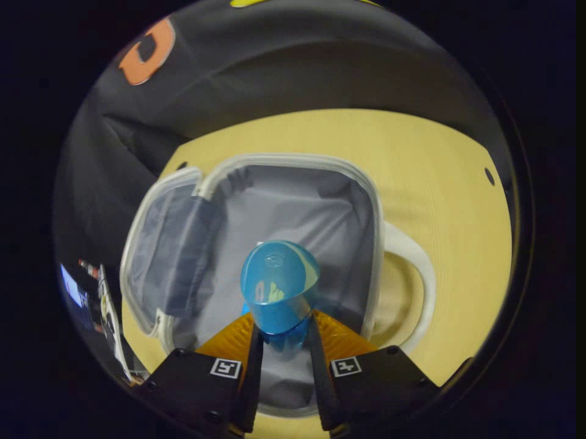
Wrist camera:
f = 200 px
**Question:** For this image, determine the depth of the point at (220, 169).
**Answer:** Estimated at 301 mm.

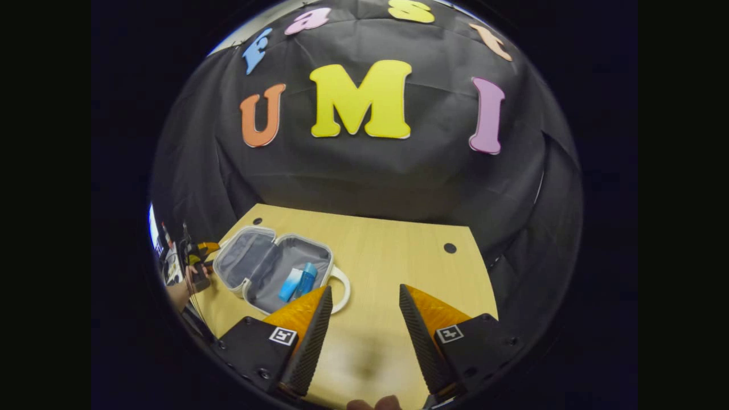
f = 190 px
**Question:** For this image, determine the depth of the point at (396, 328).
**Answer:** Estimated at 395 mm.

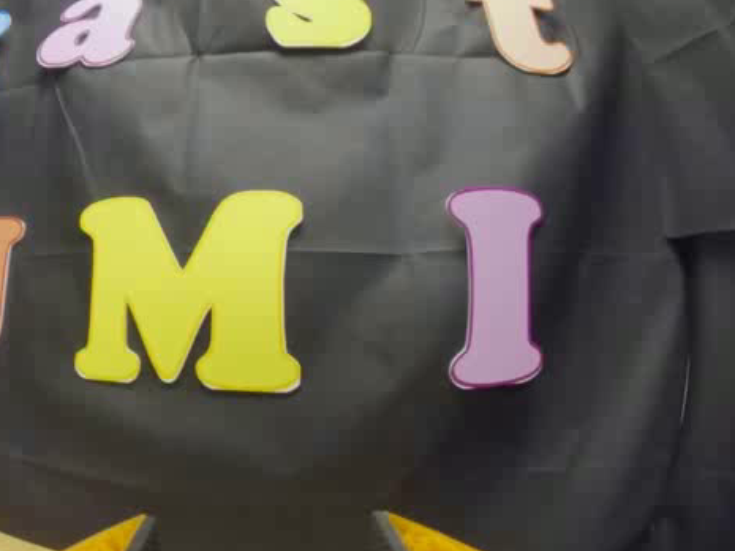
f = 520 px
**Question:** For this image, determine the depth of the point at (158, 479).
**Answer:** Estimated at 681 mm.

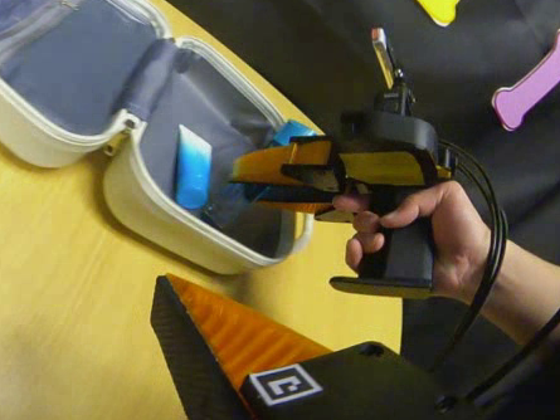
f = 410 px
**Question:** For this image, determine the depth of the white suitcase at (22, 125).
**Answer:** Estimated at 216 mm.

